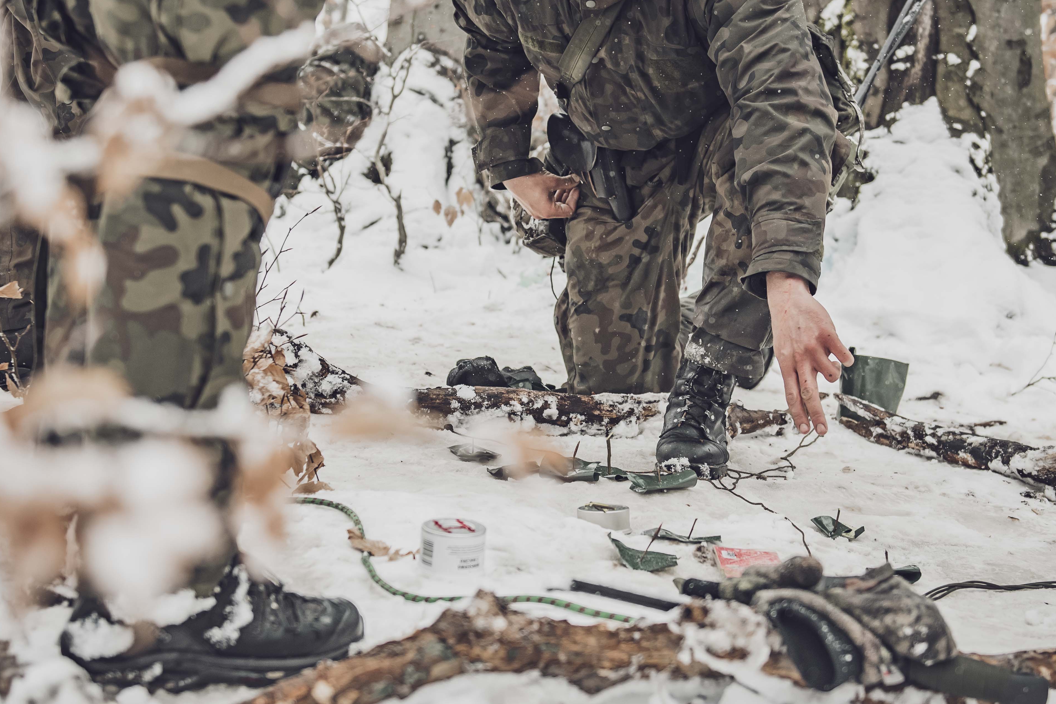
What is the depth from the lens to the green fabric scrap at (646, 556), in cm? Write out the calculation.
Opposite edges: (607, 537), (677, 558)
Physical span parallel to the image plane: about 12.6 cm
Span in pixels = sqrt((677 - 607)^2 + (558 - 537)^2) = 73 px
Focal length: about 970 px
Distance from the camera = focal length * physical span / span in pixels = 970 * 12.6 / 73 = 167.4 cm
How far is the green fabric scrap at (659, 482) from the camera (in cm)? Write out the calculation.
Opposite edges: (630, 483), (697, 479)
Physical span parallel to the image plane: about 15.2 cm
Span in pixels = sqrt((697 - 630)^2 + (483 - 479)^2) = 67 px
Distance from the camera = focal length * physical span / span in pixels = 970 * 15.2 / 67 = 220.1 cm
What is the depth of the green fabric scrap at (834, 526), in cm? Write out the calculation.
Opposite edges: (811, 519), (858, 536)
Physical span parallel to the image plane: about 10.4 cm
Span in pixels = sqrt((858 - 811)^2 + (536 - 519)^2) = 50 px
Distance from the camera = focal length * physical span / span in pixels = 970 * 10.4 / 50 = 201.8 cm
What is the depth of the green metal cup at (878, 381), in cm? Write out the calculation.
Opposite edges: (842, 371), (904, 389)
Physical span parallel to the image plane: about 20.0 cm
Span in pixels = sqrt((904 - 842)^2 + (389 - 371)^2) = 65 px
Distance from the camera = focal length * physical span / span in pixels = 970 * 20.0 / 65 = 298.5 cm
